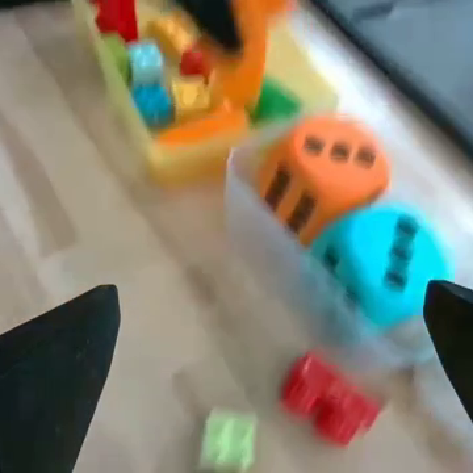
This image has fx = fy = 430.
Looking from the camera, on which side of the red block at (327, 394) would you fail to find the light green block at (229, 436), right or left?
Right.
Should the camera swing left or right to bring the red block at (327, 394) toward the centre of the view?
Right.
